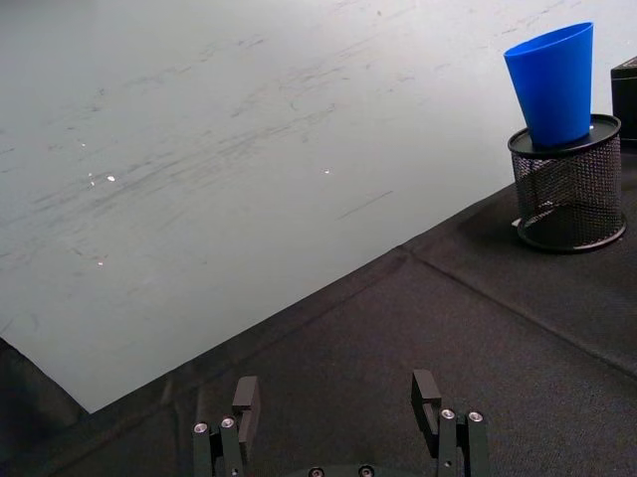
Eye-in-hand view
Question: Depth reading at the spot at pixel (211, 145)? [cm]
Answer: About 62.8 centimetres

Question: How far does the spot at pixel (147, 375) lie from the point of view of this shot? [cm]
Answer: About 71.6 centimetres

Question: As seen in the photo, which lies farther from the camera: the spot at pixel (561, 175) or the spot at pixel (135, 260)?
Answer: The spot at pixel (135, 260)

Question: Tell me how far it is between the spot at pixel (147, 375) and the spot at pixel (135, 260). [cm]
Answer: About 22.6 centimetres

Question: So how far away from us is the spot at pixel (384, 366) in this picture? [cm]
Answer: About 31.5 centimetres

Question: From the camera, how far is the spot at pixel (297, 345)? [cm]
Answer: About 38.0 centimetres

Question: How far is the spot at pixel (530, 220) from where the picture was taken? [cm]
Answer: About 37.1 centimetres

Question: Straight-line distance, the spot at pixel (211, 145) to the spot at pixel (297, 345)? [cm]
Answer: About 38.3 centimetres

